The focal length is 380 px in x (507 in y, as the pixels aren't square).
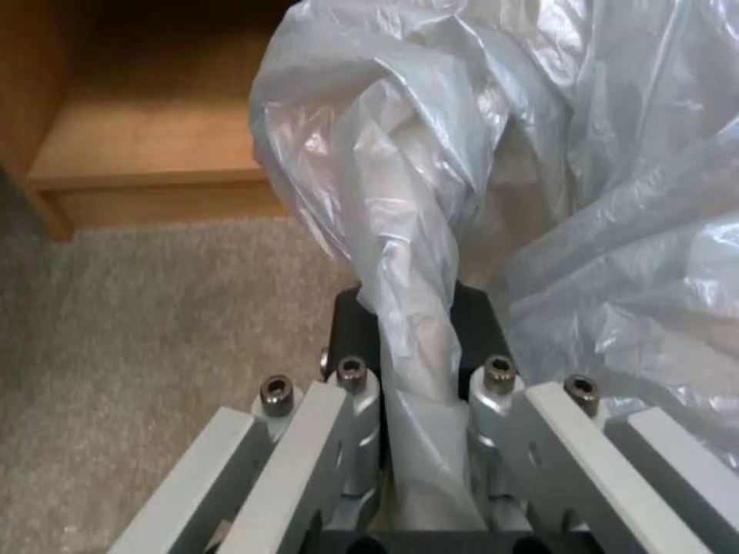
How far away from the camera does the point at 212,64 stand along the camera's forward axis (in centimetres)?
43.1

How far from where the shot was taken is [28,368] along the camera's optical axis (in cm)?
34.3

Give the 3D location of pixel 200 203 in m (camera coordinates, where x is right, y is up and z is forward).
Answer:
(-0.182, 0.057, 0.400)

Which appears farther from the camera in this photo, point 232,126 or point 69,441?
point 232,126

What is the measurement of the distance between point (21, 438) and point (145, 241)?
16.8 centimetres

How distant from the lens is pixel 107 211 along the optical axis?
0.395m

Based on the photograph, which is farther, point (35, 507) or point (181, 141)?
point (181, 141)

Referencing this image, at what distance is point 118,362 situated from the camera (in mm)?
352

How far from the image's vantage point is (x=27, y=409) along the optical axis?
32.9cm

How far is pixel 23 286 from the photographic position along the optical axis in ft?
1.231

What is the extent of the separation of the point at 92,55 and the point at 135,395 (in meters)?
0.302

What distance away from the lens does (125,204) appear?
391 millimetres

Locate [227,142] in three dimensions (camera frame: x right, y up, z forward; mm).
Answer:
(-147, 101, 383)

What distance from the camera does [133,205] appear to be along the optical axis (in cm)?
39.2

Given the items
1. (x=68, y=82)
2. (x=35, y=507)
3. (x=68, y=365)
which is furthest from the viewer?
(x=68, y=82)

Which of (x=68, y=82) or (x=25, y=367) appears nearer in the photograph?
(x=25, y=367)

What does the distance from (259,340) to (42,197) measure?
242 mm

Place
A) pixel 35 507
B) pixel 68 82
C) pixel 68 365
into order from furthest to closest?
1. pixel 68 82
2. pixel 68 365
3. pixel 35 507

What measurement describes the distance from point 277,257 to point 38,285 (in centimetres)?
24.0

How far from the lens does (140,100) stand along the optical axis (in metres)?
0.398

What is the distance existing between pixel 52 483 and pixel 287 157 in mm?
332

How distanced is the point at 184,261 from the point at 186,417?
0.129m

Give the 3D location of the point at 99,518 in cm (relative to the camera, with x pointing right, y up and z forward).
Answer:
(-21.9, -14.9, 29.9)
